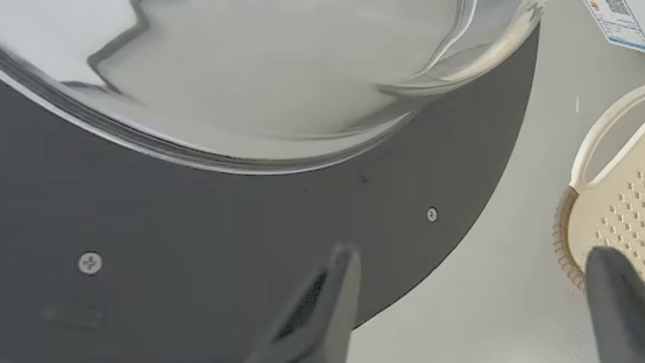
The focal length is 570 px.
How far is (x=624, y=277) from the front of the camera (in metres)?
0.084

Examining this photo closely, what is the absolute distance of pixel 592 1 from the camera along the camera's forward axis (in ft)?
1.936

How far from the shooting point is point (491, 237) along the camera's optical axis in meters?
0.655

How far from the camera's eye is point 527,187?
25.80 inches

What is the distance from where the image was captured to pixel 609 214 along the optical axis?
0.447 meters

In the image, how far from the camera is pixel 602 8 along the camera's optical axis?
1.926 ft

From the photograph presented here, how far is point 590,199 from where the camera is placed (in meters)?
0.433

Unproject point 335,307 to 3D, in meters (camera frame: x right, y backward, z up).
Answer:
(0.002, -0.091, -0.020)

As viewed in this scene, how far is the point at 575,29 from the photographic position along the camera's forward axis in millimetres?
734

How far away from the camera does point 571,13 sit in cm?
75.5
